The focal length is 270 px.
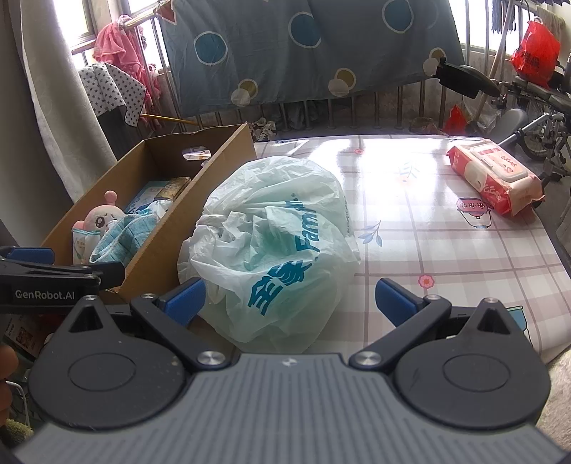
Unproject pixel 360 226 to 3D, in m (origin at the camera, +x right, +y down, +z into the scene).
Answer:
(0.103, 0.011, 0.379)

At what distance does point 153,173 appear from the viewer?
0.58 meters

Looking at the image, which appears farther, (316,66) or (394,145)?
(316,66)

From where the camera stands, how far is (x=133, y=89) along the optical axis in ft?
3.44

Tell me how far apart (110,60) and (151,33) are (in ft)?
1.06

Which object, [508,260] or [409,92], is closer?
[508,260]

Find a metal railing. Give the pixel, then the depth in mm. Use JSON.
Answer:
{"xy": [354, 114], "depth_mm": 1509}

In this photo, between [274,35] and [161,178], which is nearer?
[161,178]

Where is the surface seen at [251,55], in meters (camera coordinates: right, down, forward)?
(-0.213, -0.920, 1.305)

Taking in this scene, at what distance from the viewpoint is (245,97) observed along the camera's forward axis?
1483mm

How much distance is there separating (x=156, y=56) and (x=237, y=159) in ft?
5.31

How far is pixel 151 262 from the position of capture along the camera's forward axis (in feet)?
0.84

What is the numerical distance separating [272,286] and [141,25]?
195.1 cm

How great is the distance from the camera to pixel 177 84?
4.736 feet

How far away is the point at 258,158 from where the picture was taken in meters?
0.58

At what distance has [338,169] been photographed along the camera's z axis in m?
0.50

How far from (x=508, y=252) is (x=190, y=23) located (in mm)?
1729

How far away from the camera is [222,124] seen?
1692mm
